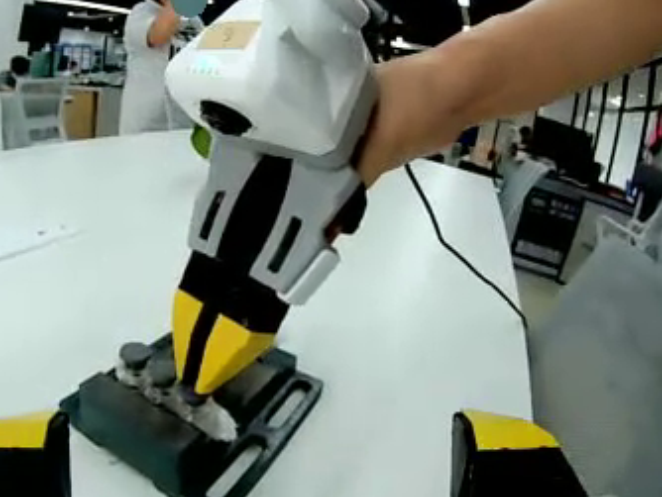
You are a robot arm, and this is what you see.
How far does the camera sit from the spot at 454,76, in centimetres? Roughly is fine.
20
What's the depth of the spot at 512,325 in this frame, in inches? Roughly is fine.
20
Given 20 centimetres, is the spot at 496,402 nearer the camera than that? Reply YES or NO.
NO
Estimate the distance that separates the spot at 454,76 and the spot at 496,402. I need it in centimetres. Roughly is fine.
29
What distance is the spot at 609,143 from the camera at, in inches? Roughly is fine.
185
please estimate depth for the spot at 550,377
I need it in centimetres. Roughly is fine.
38
